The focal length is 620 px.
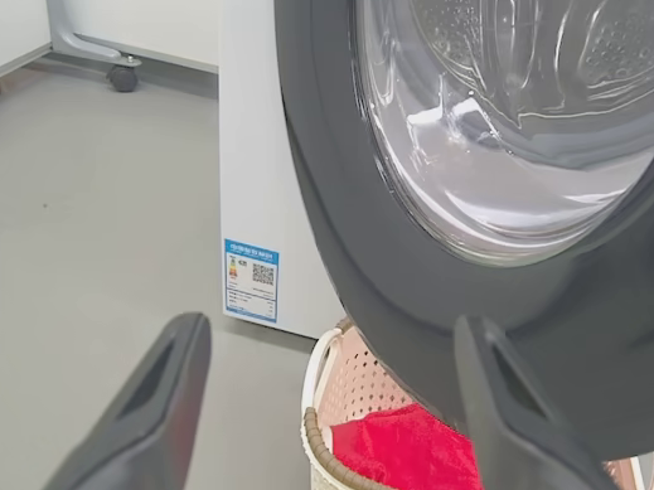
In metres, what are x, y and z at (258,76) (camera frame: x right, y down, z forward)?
(-0.060, -0.150, 0.564)

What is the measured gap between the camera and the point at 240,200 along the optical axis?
0.644 meters

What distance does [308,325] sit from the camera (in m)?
0.705

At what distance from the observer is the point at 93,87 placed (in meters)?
1.345

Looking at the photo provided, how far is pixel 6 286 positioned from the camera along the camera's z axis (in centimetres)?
78.7

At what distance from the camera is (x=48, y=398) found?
644 millimetres

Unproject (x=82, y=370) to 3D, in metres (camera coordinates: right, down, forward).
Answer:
(-0.268, 0.140, 0.679)

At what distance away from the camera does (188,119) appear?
126.8cm

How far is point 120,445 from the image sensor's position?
7.6 centimetres

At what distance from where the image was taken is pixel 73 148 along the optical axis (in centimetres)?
111.2

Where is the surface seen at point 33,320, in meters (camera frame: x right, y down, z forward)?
(-0.349, 0.092, 0.740)

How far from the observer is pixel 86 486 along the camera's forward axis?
71 mm
